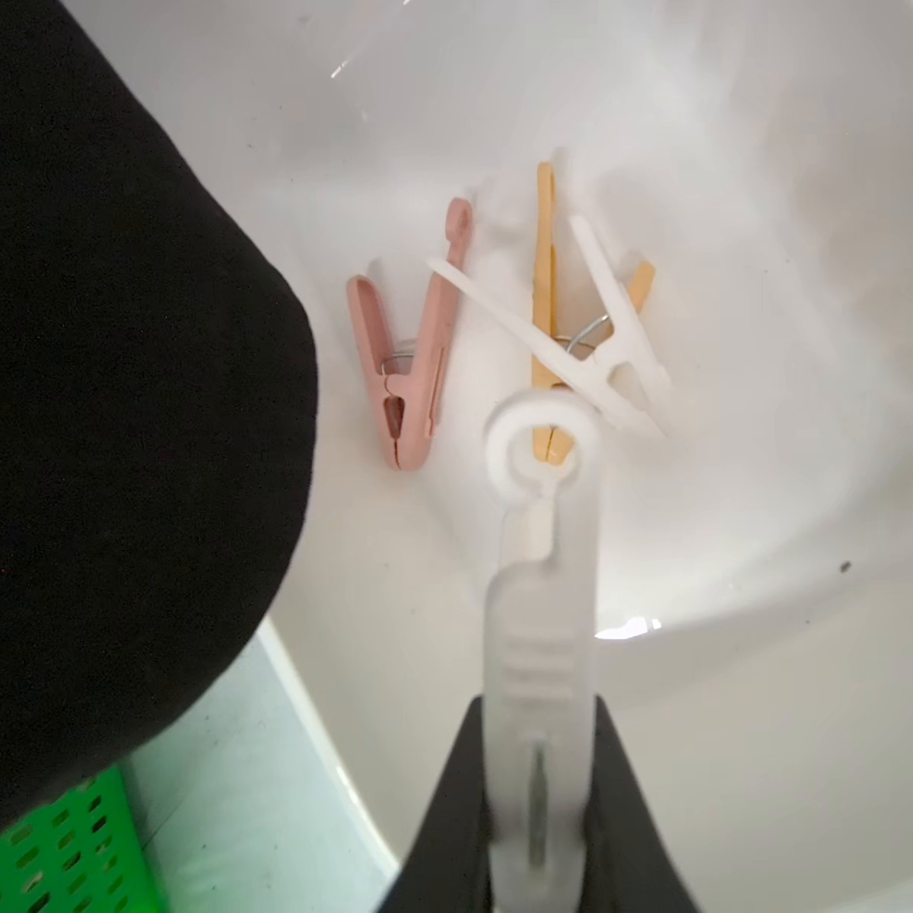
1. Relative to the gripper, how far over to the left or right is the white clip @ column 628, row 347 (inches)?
In the left-right direction, the white clip @ column 628, row 347 is displaced from the claw by 1.0 inches to the right.
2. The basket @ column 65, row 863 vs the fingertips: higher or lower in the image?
In the image, the basket @ column 65, row 863 appears lower than the fingertips.
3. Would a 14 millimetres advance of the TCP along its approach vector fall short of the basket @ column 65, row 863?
Yes
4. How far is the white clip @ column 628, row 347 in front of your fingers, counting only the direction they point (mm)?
For the fingertips to be even with the white clip @ column 628, row 347, the arm must advance 79 millimetres.
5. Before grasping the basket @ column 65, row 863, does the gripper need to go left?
Yes
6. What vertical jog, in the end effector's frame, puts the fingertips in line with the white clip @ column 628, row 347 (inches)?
The gripper's vertical error to the white clip @ column 628, row 347, expressed in its own frame, is 1.8 inches up.
